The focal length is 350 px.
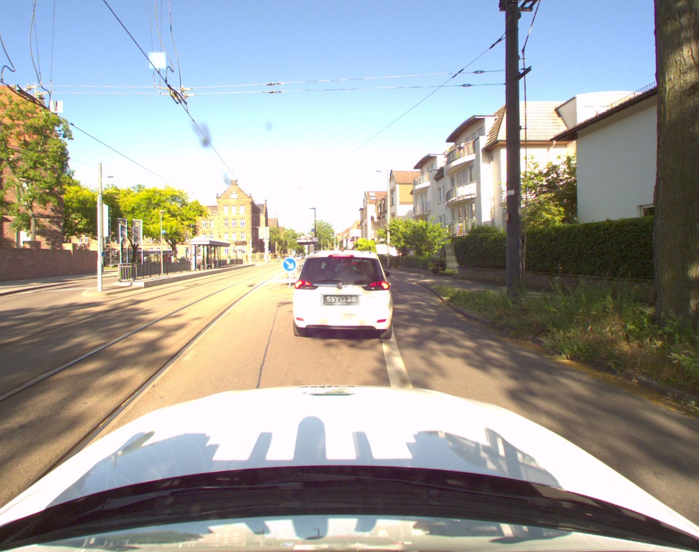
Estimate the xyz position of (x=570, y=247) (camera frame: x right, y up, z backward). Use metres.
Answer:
(6.71, 0.90, -11.26)

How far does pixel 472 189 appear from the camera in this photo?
2620cm

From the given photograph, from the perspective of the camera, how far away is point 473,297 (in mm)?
9972

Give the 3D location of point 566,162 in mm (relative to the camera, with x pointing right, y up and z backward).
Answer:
(11988, 6289, -20130)

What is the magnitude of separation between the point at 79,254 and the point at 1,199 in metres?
7.77

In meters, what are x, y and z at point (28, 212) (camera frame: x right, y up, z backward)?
(-28.38, 5.48, -28.27)

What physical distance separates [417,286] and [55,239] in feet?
130

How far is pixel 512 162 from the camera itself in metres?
8.83

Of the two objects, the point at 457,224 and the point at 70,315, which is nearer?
the point at 70,315

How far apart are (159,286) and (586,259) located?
1854cm

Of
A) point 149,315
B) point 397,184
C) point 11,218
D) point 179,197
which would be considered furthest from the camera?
point 179,197

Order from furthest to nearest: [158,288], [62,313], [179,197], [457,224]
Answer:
[179,197] > [457,224] > [158,288] > [62,313]

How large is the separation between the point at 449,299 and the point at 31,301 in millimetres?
14793

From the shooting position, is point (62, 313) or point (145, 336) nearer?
point (145, 336)

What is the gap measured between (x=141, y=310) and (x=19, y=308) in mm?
4363

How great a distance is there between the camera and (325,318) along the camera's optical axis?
592 centimetres

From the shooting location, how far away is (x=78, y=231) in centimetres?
5434

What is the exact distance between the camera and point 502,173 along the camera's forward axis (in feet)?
78.7

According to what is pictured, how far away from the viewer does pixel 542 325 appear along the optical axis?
637cm

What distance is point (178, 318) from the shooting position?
8.65 meters

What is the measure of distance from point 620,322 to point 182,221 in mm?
56015

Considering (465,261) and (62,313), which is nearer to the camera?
(62,313)

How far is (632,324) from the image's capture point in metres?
5.09
